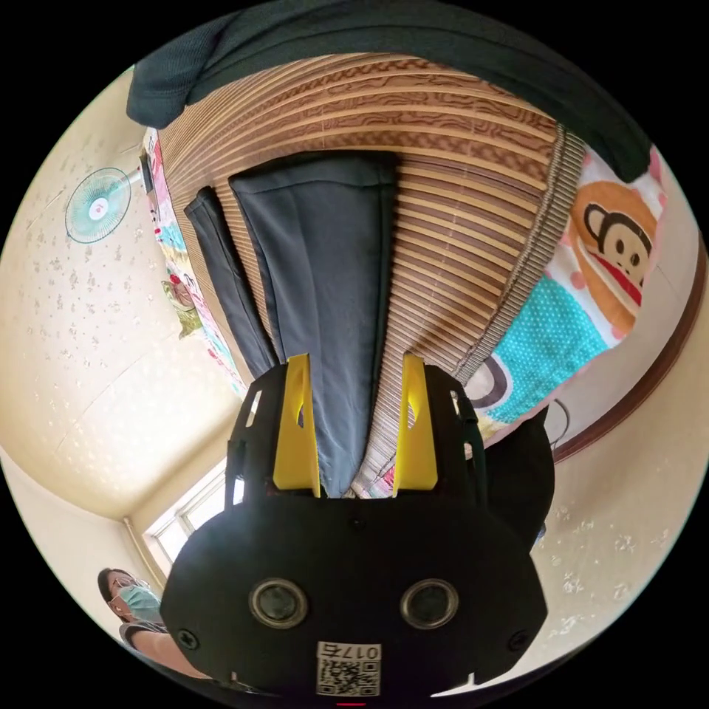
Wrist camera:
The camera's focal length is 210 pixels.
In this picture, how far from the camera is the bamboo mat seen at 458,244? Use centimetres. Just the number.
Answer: 8.5
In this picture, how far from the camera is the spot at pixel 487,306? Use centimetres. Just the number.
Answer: 9.4
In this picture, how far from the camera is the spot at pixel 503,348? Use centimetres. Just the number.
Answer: 10.2
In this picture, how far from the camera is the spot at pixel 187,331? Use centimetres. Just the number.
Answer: 94.8
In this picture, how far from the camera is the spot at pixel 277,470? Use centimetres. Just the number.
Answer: 6.2
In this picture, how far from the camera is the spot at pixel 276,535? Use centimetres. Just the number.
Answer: 4.0
